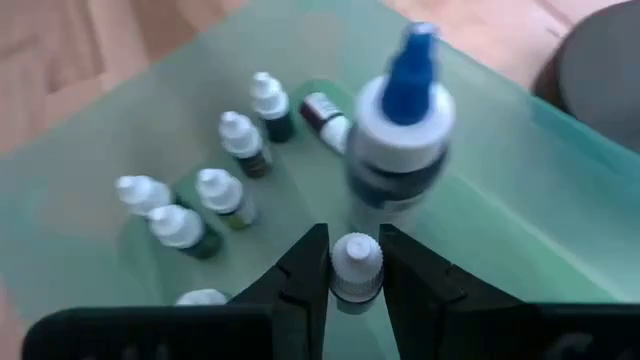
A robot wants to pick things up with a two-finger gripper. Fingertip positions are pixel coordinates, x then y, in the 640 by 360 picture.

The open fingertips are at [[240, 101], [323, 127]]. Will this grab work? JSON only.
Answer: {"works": true}

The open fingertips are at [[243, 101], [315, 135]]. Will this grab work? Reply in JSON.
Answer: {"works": true}

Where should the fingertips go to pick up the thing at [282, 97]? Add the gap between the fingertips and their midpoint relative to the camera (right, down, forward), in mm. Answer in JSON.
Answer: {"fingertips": [[246, 106], [308, 133]], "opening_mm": 44, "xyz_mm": [-29, -36, 192]}

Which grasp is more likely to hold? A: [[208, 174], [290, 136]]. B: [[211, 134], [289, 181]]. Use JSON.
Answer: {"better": "B", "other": "blocked"}

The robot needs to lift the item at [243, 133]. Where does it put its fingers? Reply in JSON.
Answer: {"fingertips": [[217, 135], [284, 176]]}

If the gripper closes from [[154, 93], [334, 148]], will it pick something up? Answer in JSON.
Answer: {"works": false, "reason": "misses"}

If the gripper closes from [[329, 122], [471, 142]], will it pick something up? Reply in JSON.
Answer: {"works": true}

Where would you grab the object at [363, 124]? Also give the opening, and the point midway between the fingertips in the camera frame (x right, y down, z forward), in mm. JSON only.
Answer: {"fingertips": [[320, 114], [482, 146]], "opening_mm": 47, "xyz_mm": [21, -15, 96]}

